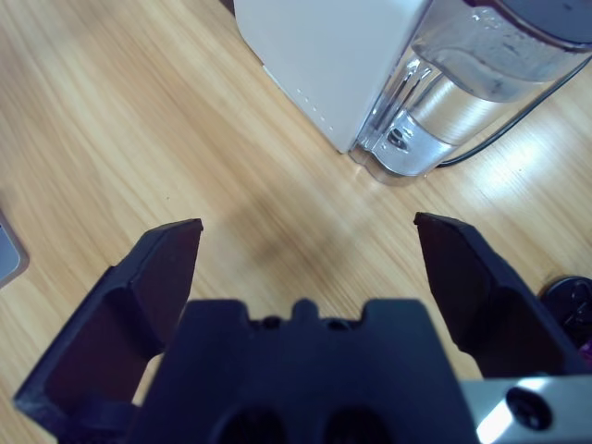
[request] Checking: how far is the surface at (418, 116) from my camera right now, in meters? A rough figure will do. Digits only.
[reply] 0.18
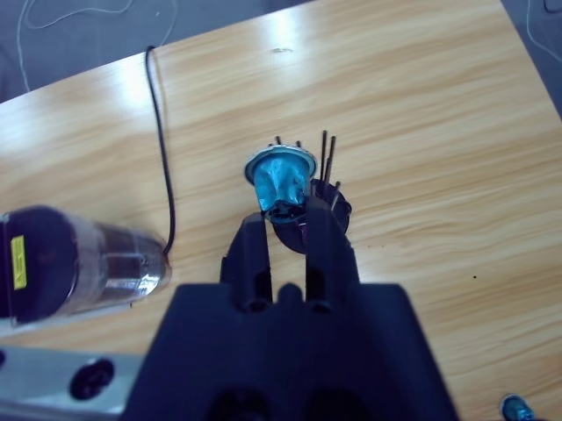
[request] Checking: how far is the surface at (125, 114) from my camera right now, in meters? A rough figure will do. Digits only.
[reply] 0.43
